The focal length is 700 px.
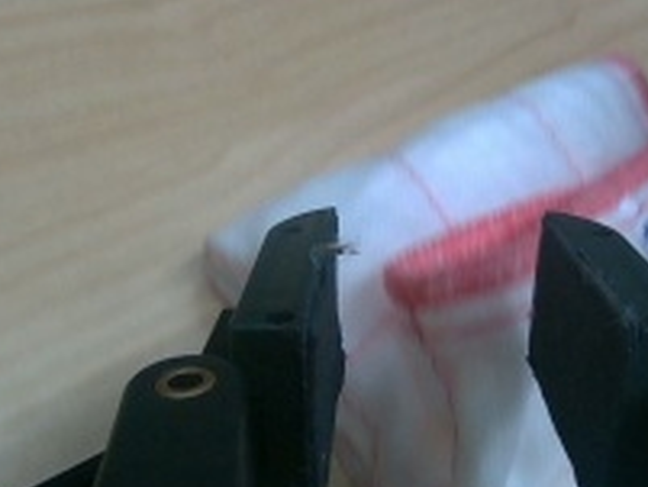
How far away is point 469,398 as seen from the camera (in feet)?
0.415

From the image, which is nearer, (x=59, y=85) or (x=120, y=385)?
(x=120, y=385)

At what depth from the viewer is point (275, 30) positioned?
22.6cm

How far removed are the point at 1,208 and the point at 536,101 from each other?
0.445 feet

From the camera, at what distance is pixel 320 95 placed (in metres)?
0.212

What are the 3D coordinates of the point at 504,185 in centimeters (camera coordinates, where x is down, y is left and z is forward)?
(-1.4, -4.3, 16.3)

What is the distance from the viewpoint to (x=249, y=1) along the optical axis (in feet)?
0.764

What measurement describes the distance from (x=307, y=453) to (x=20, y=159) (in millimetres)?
132

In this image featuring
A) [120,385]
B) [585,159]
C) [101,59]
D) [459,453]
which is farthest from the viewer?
[101,59]

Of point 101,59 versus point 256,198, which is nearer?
point 256,198

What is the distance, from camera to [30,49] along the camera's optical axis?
20.1 cm

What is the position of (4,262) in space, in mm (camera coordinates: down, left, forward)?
(4, 70, 160)

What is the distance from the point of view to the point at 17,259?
16.1cm

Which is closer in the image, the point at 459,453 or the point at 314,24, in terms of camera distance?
the point at 459,453

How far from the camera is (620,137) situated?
186 mm

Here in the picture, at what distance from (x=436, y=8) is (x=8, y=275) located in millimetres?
171

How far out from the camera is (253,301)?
80 millimetres

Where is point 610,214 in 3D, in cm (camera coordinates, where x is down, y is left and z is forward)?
(-0.7, -6.8, 16.1)

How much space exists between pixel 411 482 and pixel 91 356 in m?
0.071

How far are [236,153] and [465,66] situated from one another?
3.55 inches

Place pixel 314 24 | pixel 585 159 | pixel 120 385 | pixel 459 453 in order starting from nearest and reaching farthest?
1. pixel 459 453
2. pixel 120 385
3. pixel 585 159
4. pixel 314 24

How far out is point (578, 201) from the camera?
16.4 cm

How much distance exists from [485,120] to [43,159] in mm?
111
